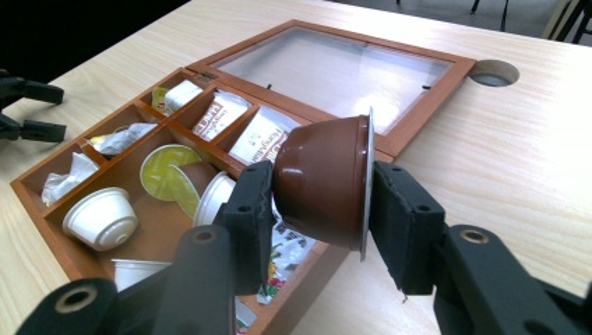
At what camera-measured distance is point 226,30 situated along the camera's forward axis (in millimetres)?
495

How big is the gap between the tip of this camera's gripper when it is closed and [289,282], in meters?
0.082

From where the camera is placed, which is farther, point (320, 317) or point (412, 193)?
point (320, 317)

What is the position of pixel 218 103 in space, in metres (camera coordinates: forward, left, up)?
(0.301, 0.076, 0.063)

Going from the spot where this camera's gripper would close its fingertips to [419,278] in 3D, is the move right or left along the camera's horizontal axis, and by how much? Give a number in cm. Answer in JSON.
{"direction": "right", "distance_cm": 2.2}

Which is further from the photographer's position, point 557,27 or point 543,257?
point 557,27

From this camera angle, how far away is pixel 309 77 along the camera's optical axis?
35.9 cm

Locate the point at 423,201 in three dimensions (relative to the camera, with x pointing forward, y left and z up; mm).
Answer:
(74, -32, -9)

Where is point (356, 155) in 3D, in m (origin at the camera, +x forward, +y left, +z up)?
(0.088, -0.018, 0.003)

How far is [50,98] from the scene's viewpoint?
424mm

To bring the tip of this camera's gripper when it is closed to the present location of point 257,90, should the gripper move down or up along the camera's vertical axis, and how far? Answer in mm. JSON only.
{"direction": "up", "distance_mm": 82}

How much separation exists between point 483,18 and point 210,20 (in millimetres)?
1551

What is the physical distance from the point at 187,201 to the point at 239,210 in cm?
18.8

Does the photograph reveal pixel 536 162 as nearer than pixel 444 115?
Yes

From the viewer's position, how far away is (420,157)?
27.2 centimetres

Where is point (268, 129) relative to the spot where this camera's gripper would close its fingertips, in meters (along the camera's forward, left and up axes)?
(0.148, 0.032, 0.039)

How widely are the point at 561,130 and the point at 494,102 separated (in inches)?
2.33

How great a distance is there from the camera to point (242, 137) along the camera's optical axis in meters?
0.261

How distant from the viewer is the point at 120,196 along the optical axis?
254 millimetres

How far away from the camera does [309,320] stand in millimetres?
204

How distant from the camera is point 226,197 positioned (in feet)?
0.729

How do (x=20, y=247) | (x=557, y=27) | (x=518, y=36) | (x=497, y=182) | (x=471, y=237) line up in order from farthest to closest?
(x=557, y=27), (x=518, y=36), (x=20, y=247), (x=497, y=182), (x=471, y=237)

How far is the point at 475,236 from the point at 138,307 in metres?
0.074

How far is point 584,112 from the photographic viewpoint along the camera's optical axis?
0.274m

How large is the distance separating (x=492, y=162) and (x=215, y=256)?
0.269 meters

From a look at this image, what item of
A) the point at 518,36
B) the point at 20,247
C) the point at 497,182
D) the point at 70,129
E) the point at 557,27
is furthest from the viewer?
the point at 557,27

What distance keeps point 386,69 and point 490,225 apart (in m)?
0.198
